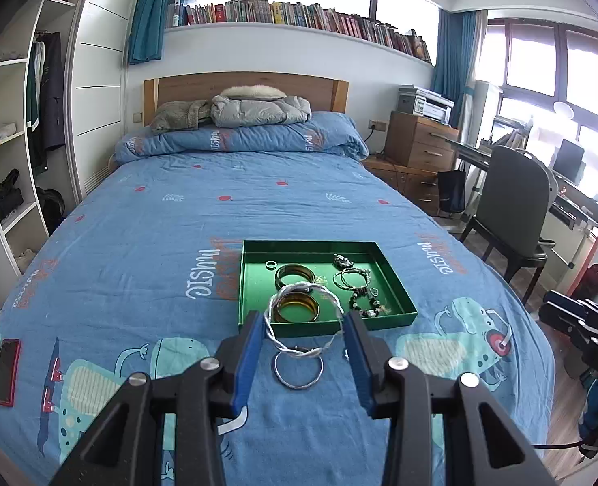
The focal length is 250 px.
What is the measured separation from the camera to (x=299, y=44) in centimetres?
146.3

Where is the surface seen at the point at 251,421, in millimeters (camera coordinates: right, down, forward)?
(-61, 226, 254)

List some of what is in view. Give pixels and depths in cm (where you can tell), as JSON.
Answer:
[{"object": "twisted silver bangle", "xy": [303, 289]}, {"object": "green tray", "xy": [393, 316], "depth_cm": 37.8}, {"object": "plain silver bangle", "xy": [298, 368]}, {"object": "small ring", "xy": [270, 264]}, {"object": "chair", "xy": [514, 204], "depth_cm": 81.3}, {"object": "red phone", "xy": [7, 371]}]

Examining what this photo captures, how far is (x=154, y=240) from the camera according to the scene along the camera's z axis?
0.543 meters

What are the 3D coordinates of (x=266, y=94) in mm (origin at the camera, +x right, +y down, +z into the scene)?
(-208, -940, 1366)

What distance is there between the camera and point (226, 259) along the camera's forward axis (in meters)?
0.505

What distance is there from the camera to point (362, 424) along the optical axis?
25.5cm

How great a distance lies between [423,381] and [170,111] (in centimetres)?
158.3

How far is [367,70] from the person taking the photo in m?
1.649

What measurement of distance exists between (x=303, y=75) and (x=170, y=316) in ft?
6.050

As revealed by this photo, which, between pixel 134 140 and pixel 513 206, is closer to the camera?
pixel 513 206

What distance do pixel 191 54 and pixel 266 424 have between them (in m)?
2.117

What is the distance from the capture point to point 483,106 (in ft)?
4.844

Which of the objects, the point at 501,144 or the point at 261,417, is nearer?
the point at 261,417

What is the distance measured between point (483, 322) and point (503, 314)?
83mm

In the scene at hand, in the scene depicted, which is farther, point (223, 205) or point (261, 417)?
point (223, 205)

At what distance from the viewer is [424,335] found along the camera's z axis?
0.381 meters

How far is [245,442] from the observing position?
22.8 cm
